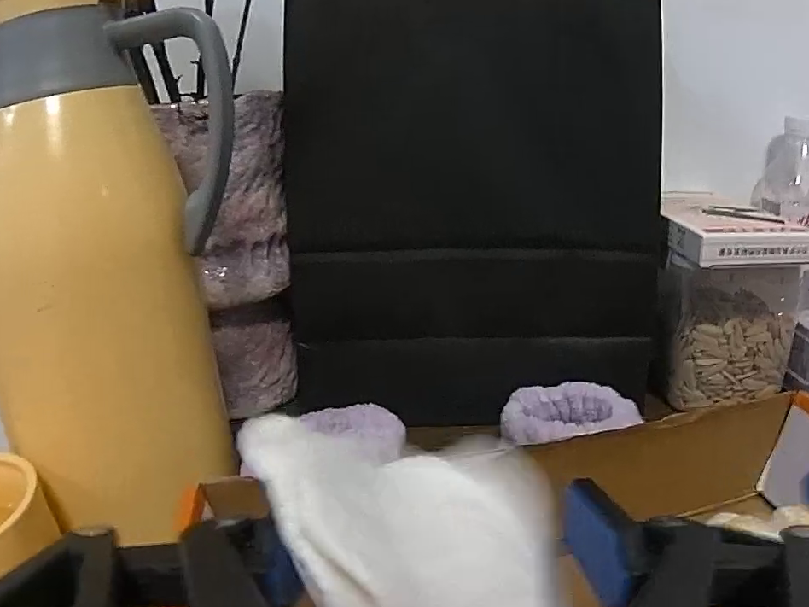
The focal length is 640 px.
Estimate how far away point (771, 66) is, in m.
0.473
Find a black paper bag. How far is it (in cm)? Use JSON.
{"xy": [475, 171], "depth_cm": 40.7}
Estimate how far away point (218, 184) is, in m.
0.291
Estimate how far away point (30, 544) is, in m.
0.233
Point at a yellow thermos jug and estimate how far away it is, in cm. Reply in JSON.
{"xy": [83, 306], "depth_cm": 26.5}
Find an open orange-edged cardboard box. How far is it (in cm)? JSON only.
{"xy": [662, 463], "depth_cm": 32.0}
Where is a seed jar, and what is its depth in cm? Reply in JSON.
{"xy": [730, 324], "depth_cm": 43.2}
